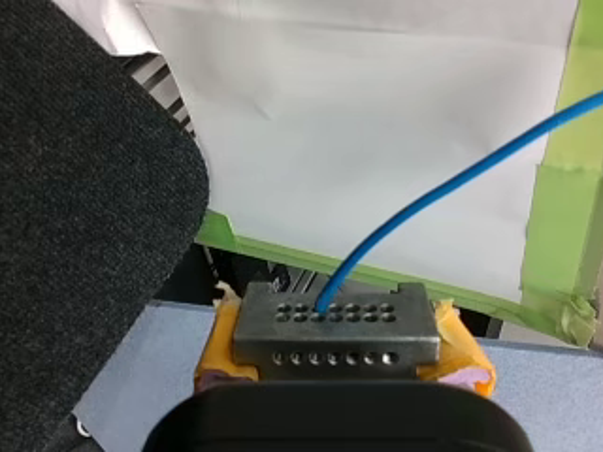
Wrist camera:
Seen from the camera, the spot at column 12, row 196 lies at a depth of 35.4cm.
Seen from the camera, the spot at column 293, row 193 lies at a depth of 41.9cm.
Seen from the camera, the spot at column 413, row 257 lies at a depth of 40.2cm.
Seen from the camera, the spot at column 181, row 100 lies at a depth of 44.0cm.
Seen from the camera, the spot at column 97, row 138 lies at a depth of 39.4cm.
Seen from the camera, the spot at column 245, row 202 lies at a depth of 45.7cm.
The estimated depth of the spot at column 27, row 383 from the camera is 34.8cm.
